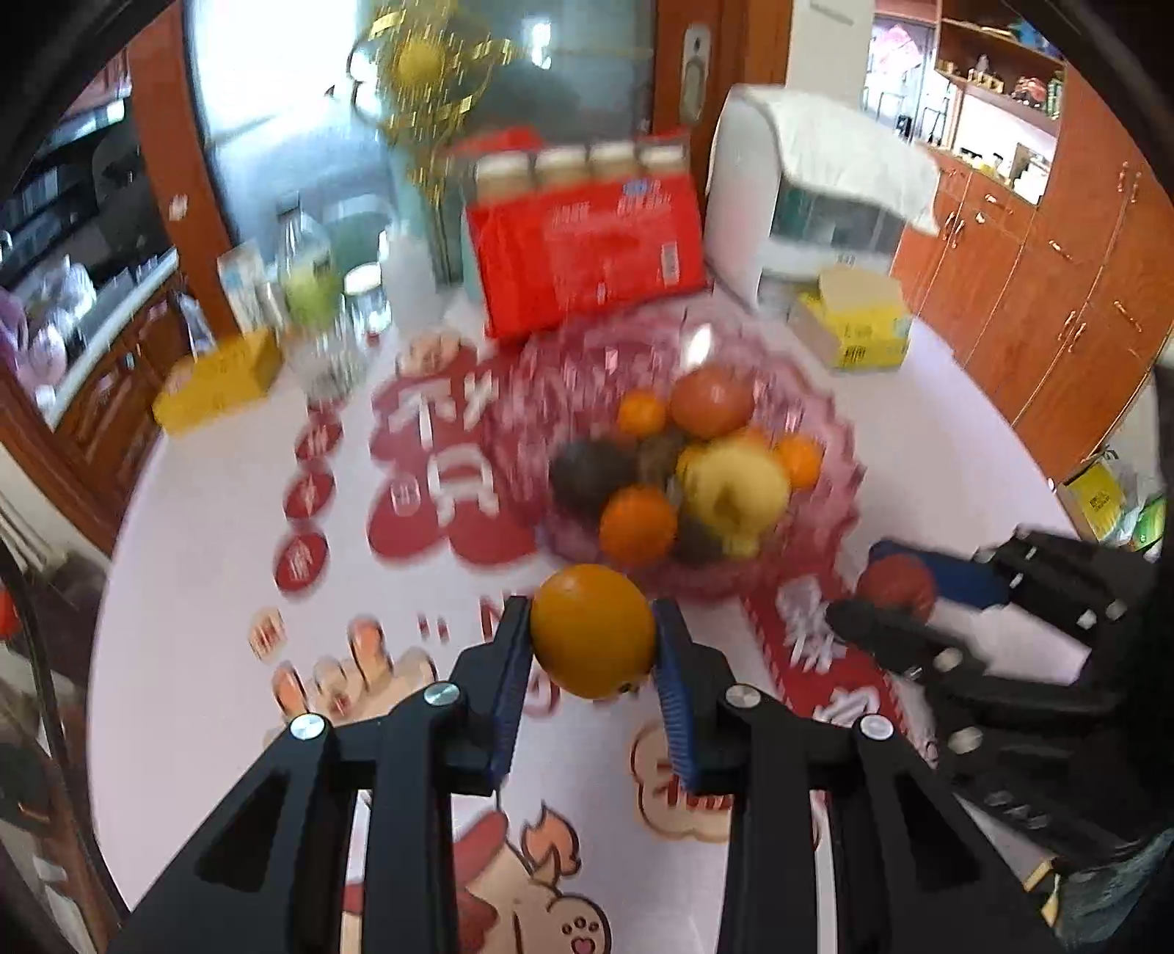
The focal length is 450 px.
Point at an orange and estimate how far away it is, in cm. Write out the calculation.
Position in the image: (593, 627)
Edges: (531, 639), (655, 623)
Size in pixels = sqrt((655 - 531)^2 + (639 - 623)^2) = 125 px
Actual size: about 3.1 cm
Depth = focal length * actual size / size in pixels = 450 * 3.1 / 125 = 11.2 cm
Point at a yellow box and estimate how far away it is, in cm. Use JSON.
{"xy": [238, 372], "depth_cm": 39.4}
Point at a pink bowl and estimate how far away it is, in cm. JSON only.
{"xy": [564, 389], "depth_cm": 36.6}
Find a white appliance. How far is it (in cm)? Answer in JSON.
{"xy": [813, 187], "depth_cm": 33.2}
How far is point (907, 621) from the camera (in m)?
0.113
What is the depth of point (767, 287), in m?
0.475
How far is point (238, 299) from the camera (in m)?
0.430
